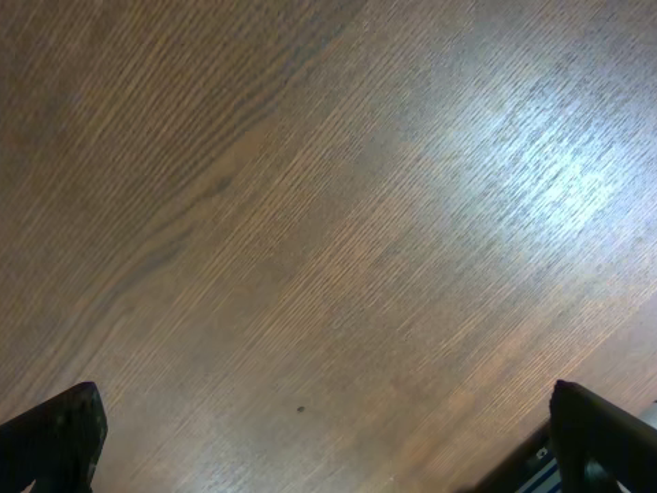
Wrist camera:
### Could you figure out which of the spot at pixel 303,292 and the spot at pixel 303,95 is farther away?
It's the spot at pixel 303,292.

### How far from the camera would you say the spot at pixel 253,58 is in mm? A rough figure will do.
It's roughly 217 mm from the lens.

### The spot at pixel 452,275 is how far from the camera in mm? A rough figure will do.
It's 284 mm away.

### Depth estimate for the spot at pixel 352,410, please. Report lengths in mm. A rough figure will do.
Looks like 313 mm.

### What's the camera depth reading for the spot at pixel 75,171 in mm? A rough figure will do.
222 mm or so.

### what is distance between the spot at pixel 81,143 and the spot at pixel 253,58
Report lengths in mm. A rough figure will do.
About 96 mm apart.

